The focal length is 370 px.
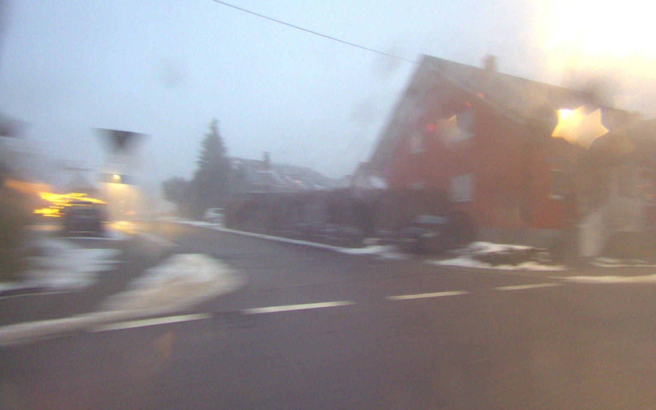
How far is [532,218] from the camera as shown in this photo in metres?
14.9

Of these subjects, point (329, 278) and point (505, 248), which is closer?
point (329, 278)

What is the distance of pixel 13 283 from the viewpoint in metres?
5.63

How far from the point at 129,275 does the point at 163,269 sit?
0.69 meters

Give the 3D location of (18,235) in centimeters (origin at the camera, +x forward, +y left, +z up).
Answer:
(625, 529, -51)

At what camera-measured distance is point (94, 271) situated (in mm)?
7074

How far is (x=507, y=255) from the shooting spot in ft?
35.1

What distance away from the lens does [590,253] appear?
539 inches

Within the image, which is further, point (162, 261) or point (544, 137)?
point (544, 137)

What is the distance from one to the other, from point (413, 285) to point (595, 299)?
3.17 metres

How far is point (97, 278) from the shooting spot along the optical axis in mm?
6499

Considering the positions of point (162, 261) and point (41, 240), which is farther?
point (162, 261)

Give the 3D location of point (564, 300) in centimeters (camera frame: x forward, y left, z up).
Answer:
(649, -413, -161)

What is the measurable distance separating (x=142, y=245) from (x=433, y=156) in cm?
1431

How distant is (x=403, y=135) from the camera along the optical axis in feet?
72.6

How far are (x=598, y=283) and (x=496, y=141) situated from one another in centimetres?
819

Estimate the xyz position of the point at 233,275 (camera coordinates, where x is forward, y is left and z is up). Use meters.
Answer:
(7.51, 1.92, -1.39)

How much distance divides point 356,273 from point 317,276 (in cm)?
97

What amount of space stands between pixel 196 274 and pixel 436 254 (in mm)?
7624

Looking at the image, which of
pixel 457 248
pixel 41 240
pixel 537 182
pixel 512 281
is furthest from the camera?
pixel 537 182

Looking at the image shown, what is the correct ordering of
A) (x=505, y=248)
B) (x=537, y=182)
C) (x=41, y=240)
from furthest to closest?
(x=537, y=182) > (x=505, y=248) > (x=41, y=240)

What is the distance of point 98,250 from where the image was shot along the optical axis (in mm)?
9622

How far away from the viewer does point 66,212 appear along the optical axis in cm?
1395
